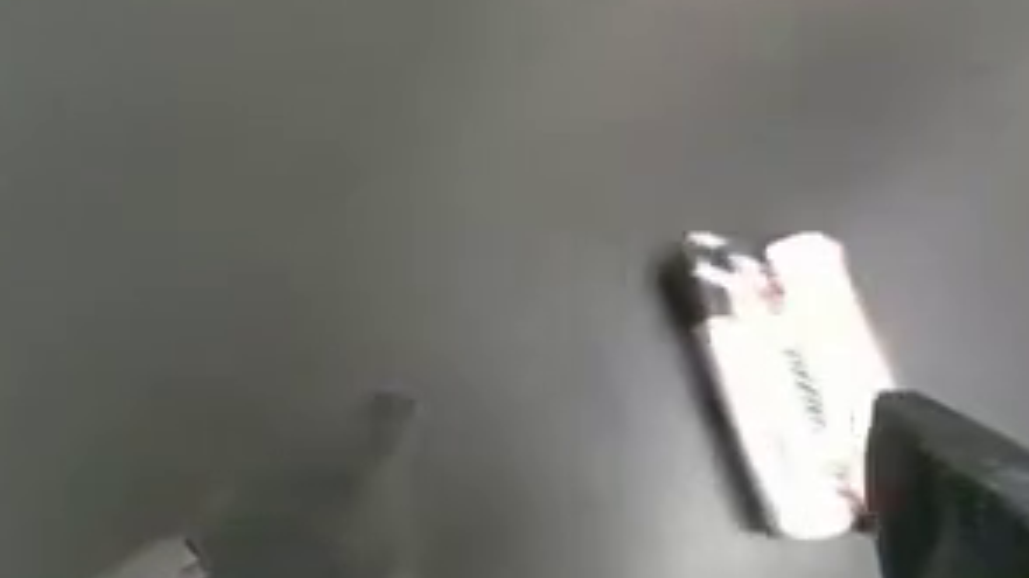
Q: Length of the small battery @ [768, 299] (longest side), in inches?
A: I'd put the small battery @ [768, 299] at 2.0 in.
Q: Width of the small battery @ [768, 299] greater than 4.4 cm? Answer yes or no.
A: No.
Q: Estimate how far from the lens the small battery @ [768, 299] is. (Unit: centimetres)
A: Its depth is about 20.2 cm.
